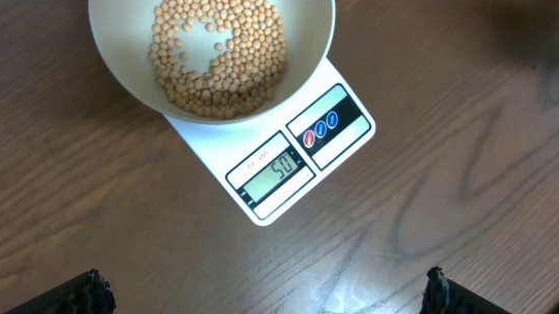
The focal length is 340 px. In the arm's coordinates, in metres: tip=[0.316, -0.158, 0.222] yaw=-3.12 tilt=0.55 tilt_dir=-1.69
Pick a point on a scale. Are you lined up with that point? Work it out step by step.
Scale: pixel (293, 167)
Going straight down, the gripper lands at: (247, 232)
Error right in the picture ≈ 0.040 m
Error up in the picture ≈ 0.062 m
Picture right, in the arm's axes = (cos(yaw), sin(yaw)) = (cos(-3.12), sin(-3.12)) = (-1.000, -0.022)
Picture up, in the arm's axes = (-sin(yaw), cos(yaw)) = (0.022, -1.000)
Move = error right · picture right + error up · picture up = 0.040 · (-1.000, -0.022) + 0.062 · (0.022, -1.000) = (-0.039, -0.063) m
Goal = tip + move = (0.316, -0.158) + (-0.039, -0.063) = (0.277, -0.221) m
Length of the move = √((-0.039)² + (-0.063)²) = 0.074 m
Lined up (within 0.02 m)? 0.074 ≥ 0.02, so no
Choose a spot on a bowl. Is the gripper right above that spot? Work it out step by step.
Bowl: pixel (313, 35)
Going straight down, the gripper lands at: (247, 232)
Error right in the picture ≈ 0.046 m
Error up in the picture ≈ 0.158 m
Picture right, in the arm's axes = (cos(yaw), sin(yaw)) = (cos(-3.12), sin(-3.12)) = (-1.000, -0.022)
Picture up, in the arm's axes = (-sin(yaw), cos(yaw)) = (0.022, -1.000)
Move = error right · picture right + error up · picture up = 0.046 · (-1.000, -0.022) + 0.158 · (0.022, -1.000) = (-0.043, -0.159) m
Goal = tip + move = (0.316, -0.158) + (-0.043, -0.159) = (0.273, -0.317) m
Length of the move = √((-0.043)² + (-0.159)²) = 0.165 m
Lined up (within 0.02 m)? 0.165 ≥ 0.02, so no
